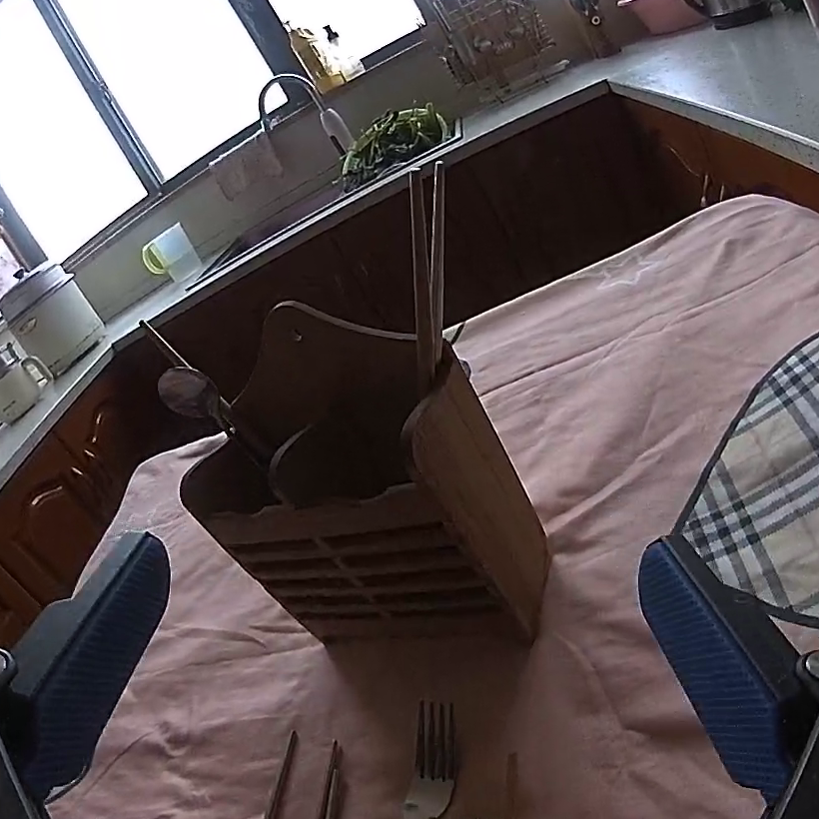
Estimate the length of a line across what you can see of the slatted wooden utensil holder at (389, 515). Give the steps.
Real size: about 18.2 cm
Edge pixels: (223, 446), (545, 539)
Apparent size = sqrt((545 - 223)^2 + (539 - 446)^2) = 335 px
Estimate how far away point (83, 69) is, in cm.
188.9
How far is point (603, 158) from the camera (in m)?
1.23
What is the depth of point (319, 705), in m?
0.31
